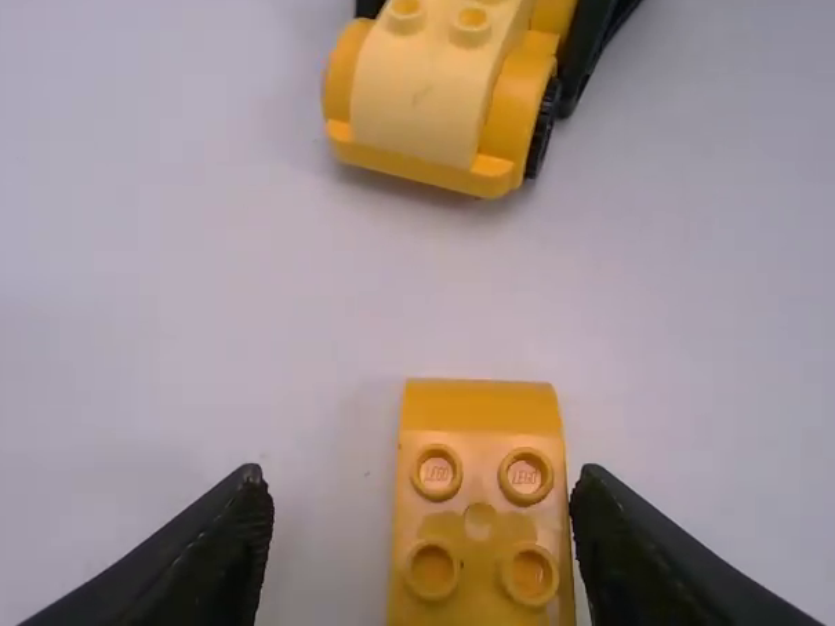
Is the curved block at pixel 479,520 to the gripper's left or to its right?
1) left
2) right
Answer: 2) right
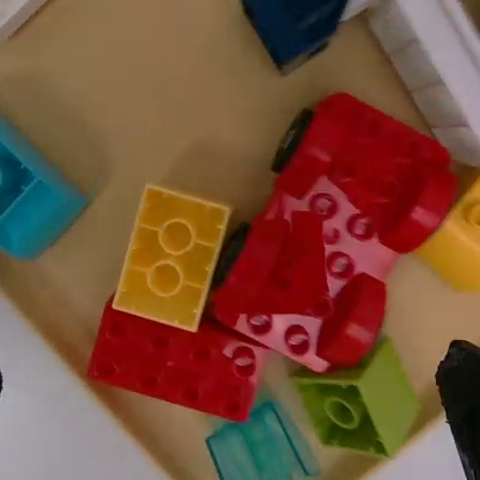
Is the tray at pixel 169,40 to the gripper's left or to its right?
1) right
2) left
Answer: 2) left
